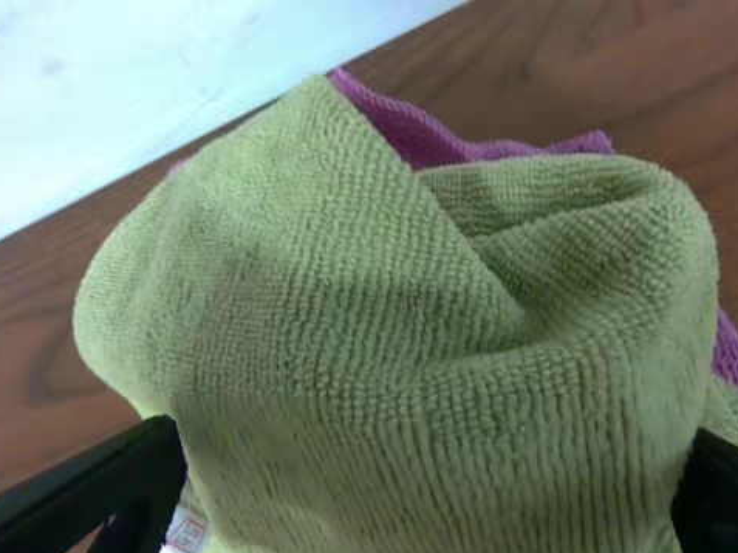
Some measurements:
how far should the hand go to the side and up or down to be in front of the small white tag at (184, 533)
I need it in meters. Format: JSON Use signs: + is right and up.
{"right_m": -0.06, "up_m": -0.04}
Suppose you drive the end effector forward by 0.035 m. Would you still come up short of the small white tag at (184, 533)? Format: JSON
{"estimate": false}
